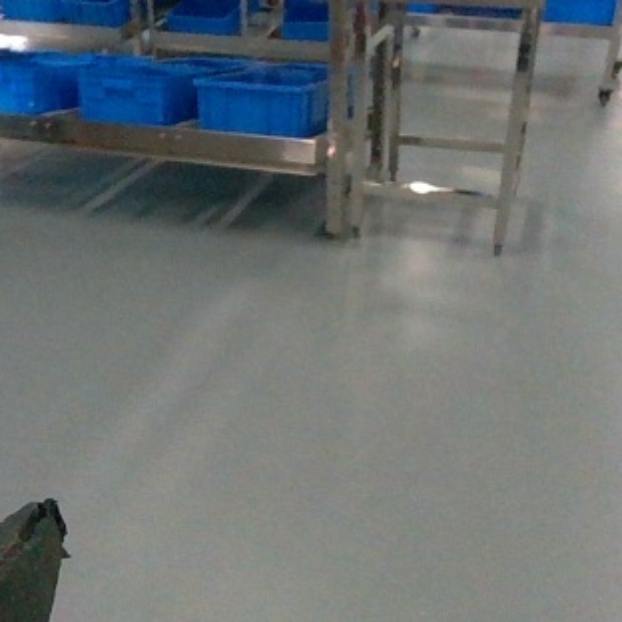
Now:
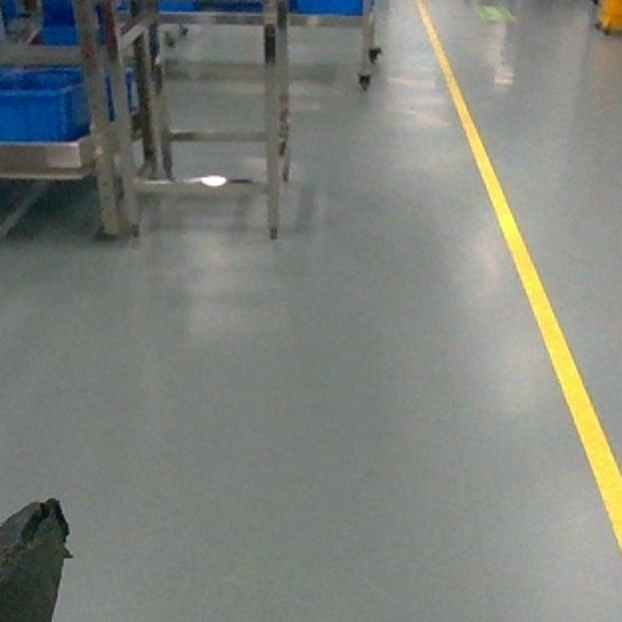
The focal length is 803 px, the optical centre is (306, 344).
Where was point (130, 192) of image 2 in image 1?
[357, 193]
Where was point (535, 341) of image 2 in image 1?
out of view
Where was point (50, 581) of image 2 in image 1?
on the gripper
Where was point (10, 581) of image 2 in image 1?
on the gripper
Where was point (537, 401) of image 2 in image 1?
out of view
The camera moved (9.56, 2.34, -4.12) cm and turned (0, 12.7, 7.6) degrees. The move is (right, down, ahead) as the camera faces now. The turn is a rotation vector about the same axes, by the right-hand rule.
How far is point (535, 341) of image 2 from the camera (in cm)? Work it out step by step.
Match in image 1: out of view, so can't triangulate
Depth ≈ 210.0 cm
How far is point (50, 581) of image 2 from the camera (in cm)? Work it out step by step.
Match in image 1: it moves with the camera, so can't triangulate
Depth ≈ 9.8 cm
